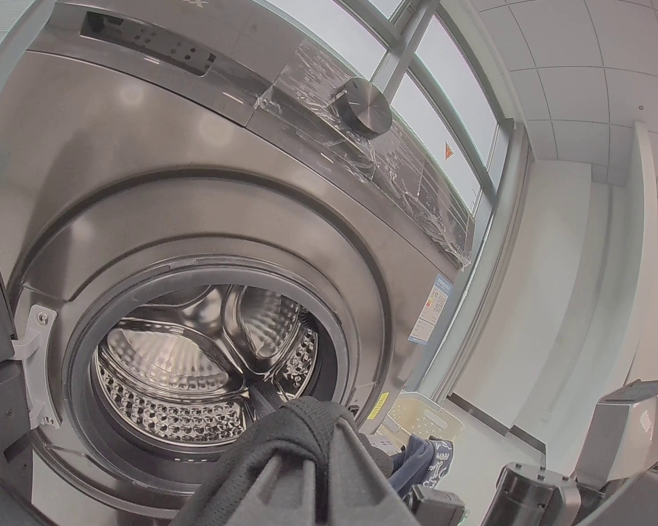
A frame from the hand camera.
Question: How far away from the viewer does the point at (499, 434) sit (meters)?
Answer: 1.474

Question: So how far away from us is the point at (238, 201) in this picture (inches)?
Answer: 7.1

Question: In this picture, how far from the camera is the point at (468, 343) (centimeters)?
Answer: 186.4

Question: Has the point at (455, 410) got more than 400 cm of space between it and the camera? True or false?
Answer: false

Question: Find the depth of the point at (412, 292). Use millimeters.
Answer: 308

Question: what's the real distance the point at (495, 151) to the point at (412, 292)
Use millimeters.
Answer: 2413

